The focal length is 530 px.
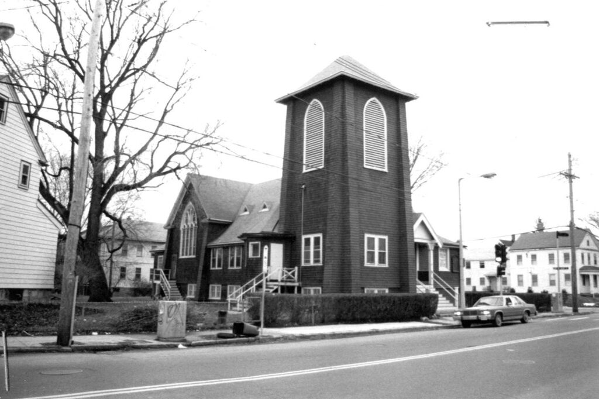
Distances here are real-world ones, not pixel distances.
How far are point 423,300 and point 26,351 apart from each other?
19.1 m

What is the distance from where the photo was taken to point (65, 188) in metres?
46.1

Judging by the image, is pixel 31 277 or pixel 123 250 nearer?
pixel 31 277

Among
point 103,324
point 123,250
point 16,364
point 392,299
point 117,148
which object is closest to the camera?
point 16,364

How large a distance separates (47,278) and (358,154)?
1819 centimetres

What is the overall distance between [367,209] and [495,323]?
9053 millimetres

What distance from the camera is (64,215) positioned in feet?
101

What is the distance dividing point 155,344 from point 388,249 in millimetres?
18169

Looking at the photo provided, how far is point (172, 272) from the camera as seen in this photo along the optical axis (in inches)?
1676

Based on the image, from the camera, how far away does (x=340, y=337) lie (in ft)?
64.3

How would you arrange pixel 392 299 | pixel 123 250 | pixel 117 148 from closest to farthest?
pixel 392 299, pixel 117 148, pixel 123 250

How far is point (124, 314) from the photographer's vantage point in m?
18.8

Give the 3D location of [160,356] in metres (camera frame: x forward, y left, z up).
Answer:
(13.00, 3.40, -3.84)

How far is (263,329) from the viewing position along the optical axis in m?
20.2

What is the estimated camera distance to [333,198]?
1150 inches

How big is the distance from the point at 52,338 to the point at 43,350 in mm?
1837

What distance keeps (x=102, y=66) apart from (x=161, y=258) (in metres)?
20.9

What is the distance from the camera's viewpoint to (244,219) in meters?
38.2

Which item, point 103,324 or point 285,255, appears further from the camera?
point 285,255

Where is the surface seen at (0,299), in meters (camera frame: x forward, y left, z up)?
(24.39, 13.71, -4.58)

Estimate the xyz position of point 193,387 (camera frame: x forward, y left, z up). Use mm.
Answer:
(8641, 1727, -3049)

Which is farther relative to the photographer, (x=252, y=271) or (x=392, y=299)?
(x=252, y=271)

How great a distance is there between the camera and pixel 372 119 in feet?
102
